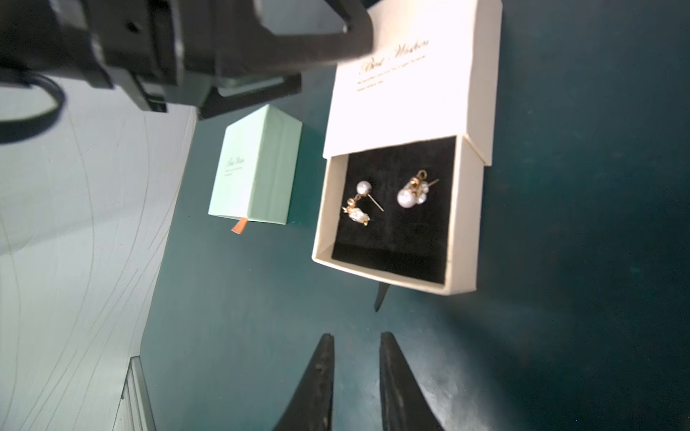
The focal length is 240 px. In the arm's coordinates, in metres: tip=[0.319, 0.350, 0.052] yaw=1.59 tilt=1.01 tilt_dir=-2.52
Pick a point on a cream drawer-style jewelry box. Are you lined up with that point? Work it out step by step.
Cream drawer-style jewelry box: pixel (414, 94)
Where the gripper would land if lowered vertically: (412, 339)
Gap right in the image ≈ 0.032 m
Gap up in the image ≈ 0.096 m
Image right, in the arm's axes = (cos(yaw), sin(yaw)) = (cos(1.59), sin(1.59)) = (-0.019, 1.000)
Image up, in the arm's axes = (-sin(yaw), cos(yaw)) = (-1.000, -0.019)
Move = gap right · image right + gap up · image up = 0.032 · (-0.019, 1.000) + 0.096 · (-1.000, -0.019) = (-0.097, 0.030) m
New position = tip + move = (0.319, 0.350) + (-0.097, 0.030) = (0.222, 0.380) m
Length of the move = √((-0.097)² + 0.030²) = 0.102 m
Lined up (within 0.02 m)? 0.102 ≥ 0.02, so no
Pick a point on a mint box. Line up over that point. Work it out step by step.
Mint box: pixel (257, 167)
Where the gripper would land if lowered vertically: (412, 339)
Gap right in the image ≈ -0.108 m
Gap up in the image ≈ 0.114 m
Image right, in the arm's axes = (cos(yaw), sin(yaw)) = (cos(1.59), sin(1.59)) = (-0.019, 1.000)
Image up, in the arm's axes = (-sin(yaw), cos(yaw)) = (-1.000, -0.019)
Move = gap right · image right + gap up · image up = -0.108 · (-0.019, 1.000) + 0.114 · (-1.000, -0.019) = (-0.112, -0.110) m
New position = tip + move = (0.319, 0.350) + (-0.112, -0.110) = (0.207, 0.240) m
Length of the move = √((-0.112)² + (-0.110)²) = 0.157 m
Lined up to begin with (within 0.02 m)? 0.157 ≥ 0.02, so no
